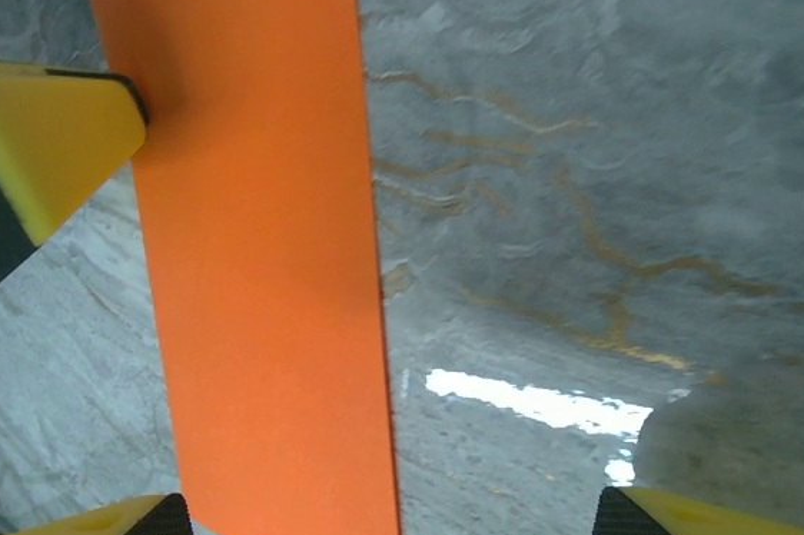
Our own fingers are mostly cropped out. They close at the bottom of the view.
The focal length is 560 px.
The picture puts the thin orange paper sheet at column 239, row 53 at a depth of five inches.
Aligning the claw with the thin orange paper sheet in the tool frame takes one inch to the left and three inches up.
